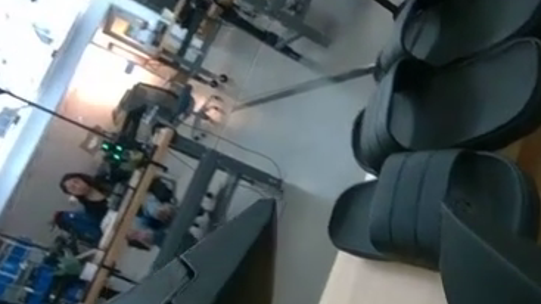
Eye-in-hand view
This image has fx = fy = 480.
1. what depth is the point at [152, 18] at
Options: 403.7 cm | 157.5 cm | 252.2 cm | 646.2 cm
403.7 cm
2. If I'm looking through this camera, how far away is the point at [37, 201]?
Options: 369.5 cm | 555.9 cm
369.5 cm
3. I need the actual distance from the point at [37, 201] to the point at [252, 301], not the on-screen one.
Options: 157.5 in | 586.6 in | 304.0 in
157.5 in
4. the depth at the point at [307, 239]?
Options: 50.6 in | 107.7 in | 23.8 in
107.7 in
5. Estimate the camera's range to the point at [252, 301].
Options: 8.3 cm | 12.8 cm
8.3 cm
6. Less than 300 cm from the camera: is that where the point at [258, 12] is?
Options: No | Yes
No
